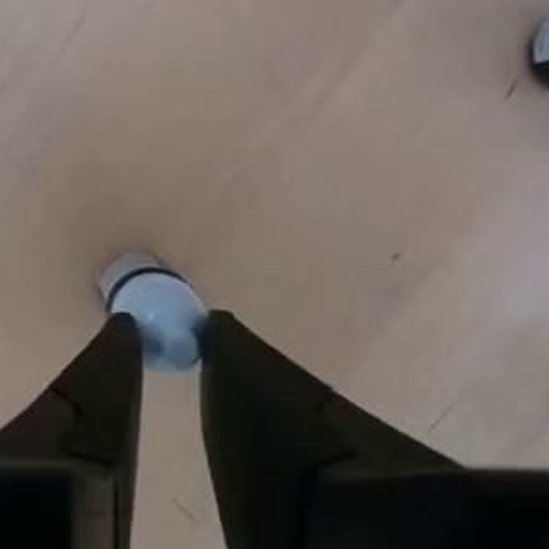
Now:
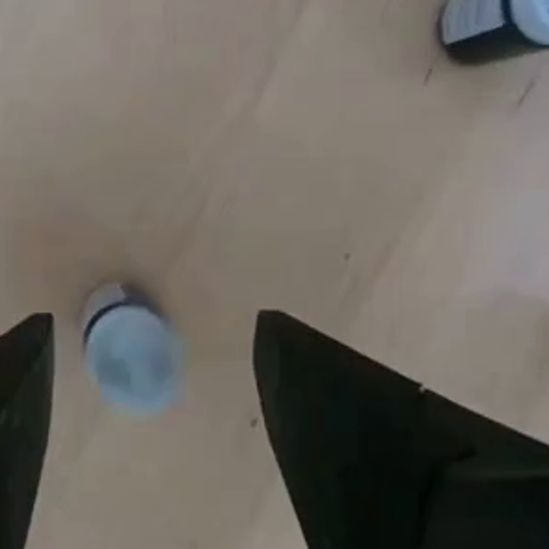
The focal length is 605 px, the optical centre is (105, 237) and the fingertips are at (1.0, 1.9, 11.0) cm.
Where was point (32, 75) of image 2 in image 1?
[116, 28]
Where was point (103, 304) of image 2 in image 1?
[135, 266]
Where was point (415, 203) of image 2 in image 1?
[471, 218]
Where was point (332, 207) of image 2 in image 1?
[387, 208]
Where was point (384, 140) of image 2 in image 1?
[453, 150]
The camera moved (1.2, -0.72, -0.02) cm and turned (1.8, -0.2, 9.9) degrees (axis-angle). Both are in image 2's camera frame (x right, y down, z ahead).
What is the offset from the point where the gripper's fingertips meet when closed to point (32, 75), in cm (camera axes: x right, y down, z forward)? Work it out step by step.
In image 1: (116, 28)
Lens distortion: small
Without the rotation = (116, 28) rotated by (-1.8, 0.2, -9.9) degrees = (84, 50)
Disparity in x = 84 - 32 = 52 px
Pixels from centre = 84 - 105 = -21 px
Depth = (focal length · move right - pixels from centre · move ahead) / disparity = (605 · 1.2 - (-21) · (-0.02)) / 52 = (726 - 0.42) / 52 = 725.58 / 52 = 14.0 cm
Right of the camera = (x - centre x) · depth / focal length = (32 - 105) · 14.0 / 605 = -1.7 cm
Down from the camera = (y - centre y) · depth / focal length = (75 - 237) · 14.0 / 605 = -3.7 cm
Offset = (right, down, depth) - fingertips = (-1.7, -3.7, 14.0) - (1.0, 1.9, 11.0) = (-2.7, -5.6, 3.0) cm
If I closed now, would that point be between the fingertips? no
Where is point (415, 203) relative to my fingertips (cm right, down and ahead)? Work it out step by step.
In image 1: (471, 218)
Lens distortion: small
Without the rotation = (471, 218) rotated by (-1.8, 0.2, -9.9) degrees = (466, 174)
Disparity in x = 466 - 415 = 51 px
Pixels from centre = 466 - 105 = 361 px
Depth = (focal length · move right - pixels from centre · move ahead) / disparity = (605 · 1.2 - 361 · (-0.02)) / 51 = (726 - (-7.22)) / 51 = 733.22 / 51 = 14.4 cm
Right of the camera = (x - centre x) · depth / focal length = (415 - 105) · 14.4 / 605 = 7.4 cm
Down from the camera = (y - centre y) · depth / focal length = (203 - 237) · 14.4 / 605 = -0.8 cm
Offset = (right, down, depth) - fingertips = (7.4, -0.8, 14.4) - (1.0, 1.9, 11.0) = (6.4, -2.7, 3.4) cm
If I closed now, would that point be between the fingertips? no
